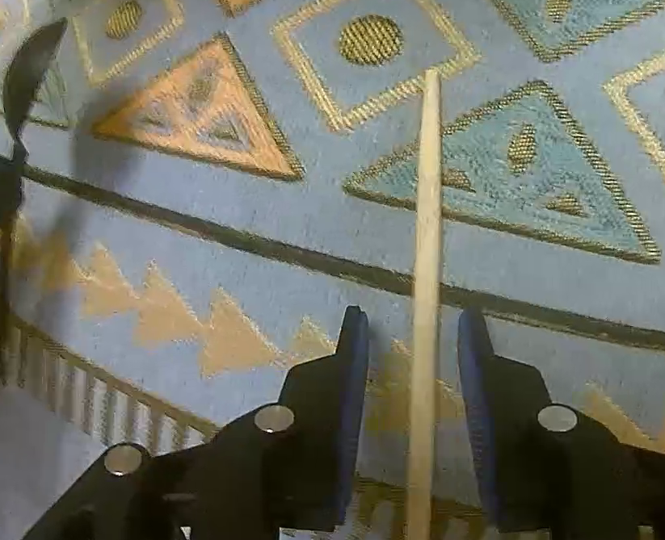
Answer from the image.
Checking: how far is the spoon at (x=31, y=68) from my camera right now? 11.8 centimetres.
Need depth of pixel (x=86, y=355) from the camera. 17.1 centimetres.
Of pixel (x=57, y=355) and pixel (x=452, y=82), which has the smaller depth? Pixel (x=452, y=82).
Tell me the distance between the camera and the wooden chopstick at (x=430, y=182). 13.2 centimetres.
